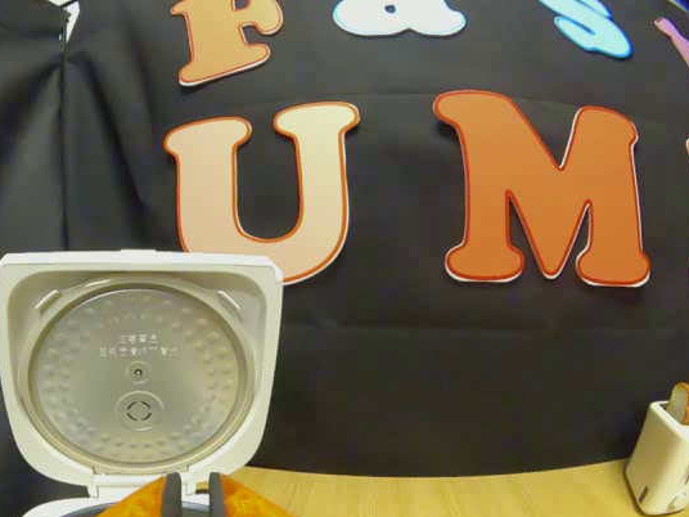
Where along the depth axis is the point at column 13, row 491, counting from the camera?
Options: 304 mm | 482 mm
482 mm
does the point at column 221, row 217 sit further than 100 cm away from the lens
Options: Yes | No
No
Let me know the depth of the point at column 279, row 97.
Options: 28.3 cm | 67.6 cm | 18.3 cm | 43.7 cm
67.6 cm
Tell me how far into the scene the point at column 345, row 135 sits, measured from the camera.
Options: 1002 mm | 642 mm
642 mm
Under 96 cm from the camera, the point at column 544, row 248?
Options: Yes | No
Yes
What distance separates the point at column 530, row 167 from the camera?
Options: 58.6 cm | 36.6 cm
58.6 cm
